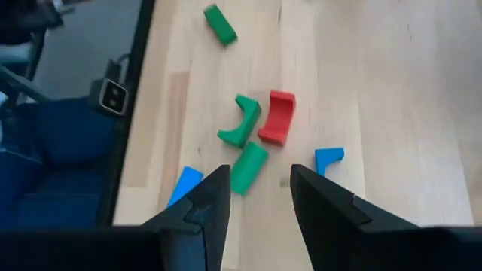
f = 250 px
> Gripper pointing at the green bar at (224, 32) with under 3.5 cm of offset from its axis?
No
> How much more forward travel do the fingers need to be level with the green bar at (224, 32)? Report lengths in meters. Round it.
About 0.30 m
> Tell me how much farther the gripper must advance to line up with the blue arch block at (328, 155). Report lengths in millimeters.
About 139 mm
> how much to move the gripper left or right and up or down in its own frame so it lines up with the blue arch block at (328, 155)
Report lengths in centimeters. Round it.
Right 8 cm; down 6 cm
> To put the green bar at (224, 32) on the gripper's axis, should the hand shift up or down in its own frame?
Up
